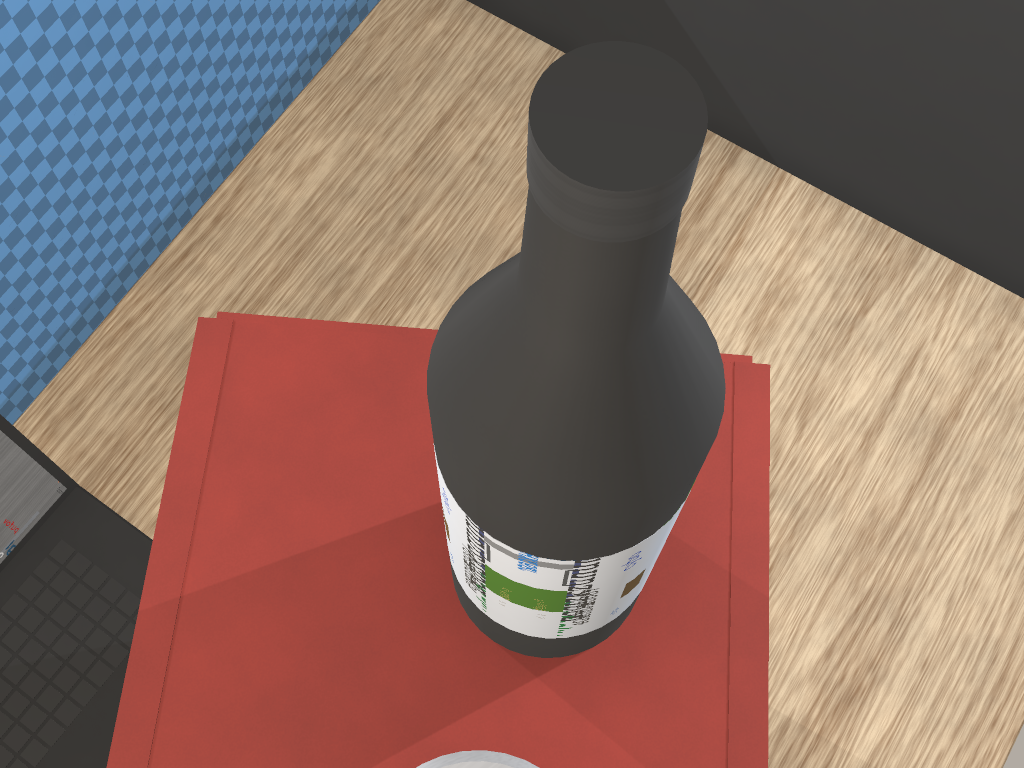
### Please estimate how far the surface at 529,755 lies from the bottle at pixel 579,363. Report lengths in millimeters. Roughly is fine.
Roughly 242 mm.

### Give me the range from the camera to the surface at 336,316. Report lengths in millimeters. Roughly is fine.
1136 mm.

### Which of the surface at 274,293 or the bottle at pixel 579,363 is the shorter distance from the camera?
That's the bottle at pixel 579,363.

### Is the surface at 581,735 nearer the camera than the surface at 146,551 is?
Yes

### How far back from the lens is the surface at 529,755 in millimeters? Roughly is fine.
Roughly 454 mm.

### How far does the camera sit from the surface at 52,750 in millimeters? Roughly is fine.
Approximately 974 mm.

